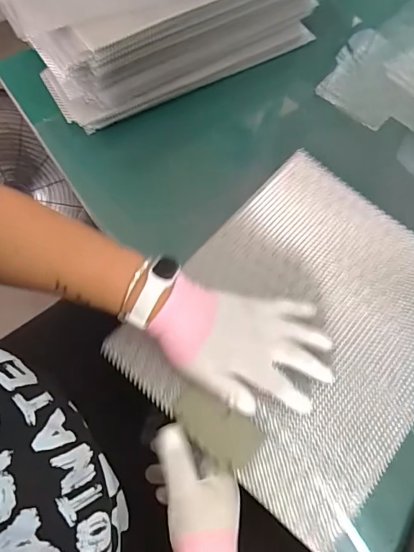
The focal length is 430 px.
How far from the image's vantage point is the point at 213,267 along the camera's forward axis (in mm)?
470

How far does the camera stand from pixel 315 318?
44.2 cm

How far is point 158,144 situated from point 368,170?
0.753 meters

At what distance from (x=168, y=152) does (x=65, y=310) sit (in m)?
0.289

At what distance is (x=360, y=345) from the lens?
44.7 cm

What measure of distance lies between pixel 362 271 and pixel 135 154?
0.365 meters

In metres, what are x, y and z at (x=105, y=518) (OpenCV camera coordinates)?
(-0.069, 0.164, 0.291)

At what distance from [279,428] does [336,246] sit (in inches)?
8.38

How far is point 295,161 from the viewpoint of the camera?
51.3 cm

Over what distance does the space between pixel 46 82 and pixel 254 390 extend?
470mm

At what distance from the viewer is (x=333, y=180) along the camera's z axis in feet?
1.693

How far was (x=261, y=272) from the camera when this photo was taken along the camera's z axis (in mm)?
472

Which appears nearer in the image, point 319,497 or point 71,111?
point 319,497

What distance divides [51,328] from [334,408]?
0.439 meters

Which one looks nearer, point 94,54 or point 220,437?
point 220,437

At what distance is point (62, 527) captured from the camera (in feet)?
0.887

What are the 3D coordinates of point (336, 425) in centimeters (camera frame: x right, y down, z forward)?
(12.3, 14.2, 41.0)

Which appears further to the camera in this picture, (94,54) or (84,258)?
(94,54)

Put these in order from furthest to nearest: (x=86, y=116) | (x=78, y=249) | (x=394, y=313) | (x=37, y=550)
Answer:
(x=86, y=116)
(x=394, y=313)
(x=78, y=249)
(x=37, y=550)

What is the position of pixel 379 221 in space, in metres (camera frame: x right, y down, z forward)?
(0.202, -0.064, 0.504)

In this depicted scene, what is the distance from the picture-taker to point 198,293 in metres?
0.414

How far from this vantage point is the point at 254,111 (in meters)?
0.717

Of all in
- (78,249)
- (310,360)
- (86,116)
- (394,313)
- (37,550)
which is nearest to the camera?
(37,550)
